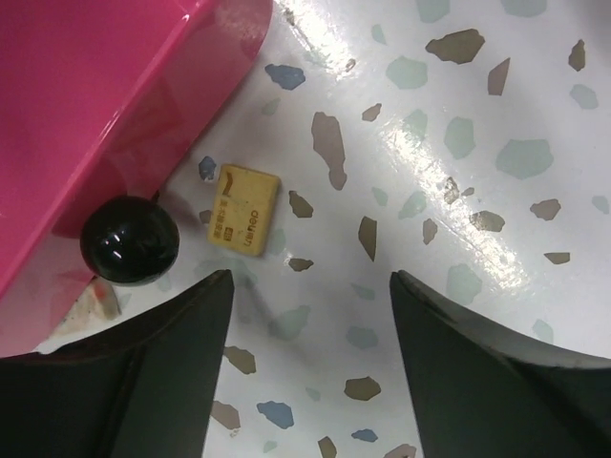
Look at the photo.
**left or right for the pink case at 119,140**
left

